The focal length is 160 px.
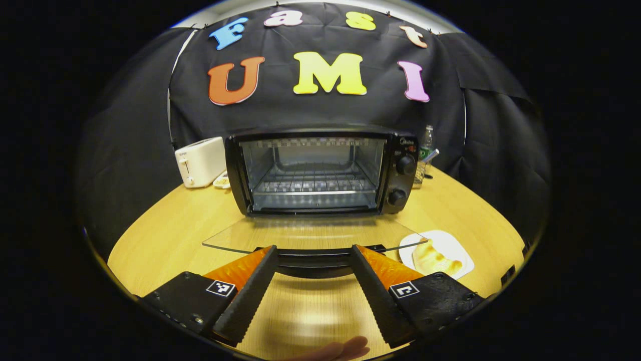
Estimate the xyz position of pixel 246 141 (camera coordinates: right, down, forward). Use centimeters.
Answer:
(-11.6, -7.8, 23.0)

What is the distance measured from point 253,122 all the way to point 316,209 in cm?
59.2

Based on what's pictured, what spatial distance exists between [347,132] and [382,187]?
0.129 m

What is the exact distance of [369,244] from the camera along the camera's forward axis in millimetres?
242

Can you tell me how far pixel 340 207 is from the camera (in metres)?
0.301

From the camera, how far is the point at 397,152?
9.40 inches

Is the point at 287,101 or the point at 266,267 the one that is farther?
the point at 287,101

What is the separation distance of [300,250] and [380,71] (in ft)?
2.934

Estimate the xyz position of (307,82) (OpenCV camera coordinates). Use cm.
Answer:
(-5.0, -52.1, 58.9)

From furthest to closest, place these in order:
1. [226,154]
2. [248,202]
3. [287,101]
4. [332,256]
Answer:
[287,101] → [248,202] → [226,154] → [332,256]

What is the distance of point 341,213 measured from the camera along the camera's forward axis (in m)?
0.297

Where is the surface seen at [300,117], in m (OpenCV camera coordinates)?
(-0.078, -0.337, 0.653)

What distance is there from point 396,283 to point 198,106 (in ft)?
3.244

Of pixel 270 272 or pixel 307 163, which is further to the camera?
pixel 307 163

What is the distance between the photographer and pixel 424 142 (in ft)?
1.628

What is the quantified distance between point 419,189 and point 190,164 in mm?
726

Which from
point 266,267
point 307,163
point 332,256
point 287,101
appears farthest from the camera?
point 287,101

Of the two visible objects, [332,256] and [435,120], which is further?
[435,120]

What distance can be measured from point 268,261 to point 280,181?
0.877ft

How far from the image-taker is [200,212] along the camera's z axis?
0.329m

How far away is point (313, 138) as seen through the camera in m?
0.233

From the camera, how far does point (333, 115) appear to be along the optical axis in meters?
0.655

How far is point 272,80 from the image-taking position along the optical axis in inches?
22.45
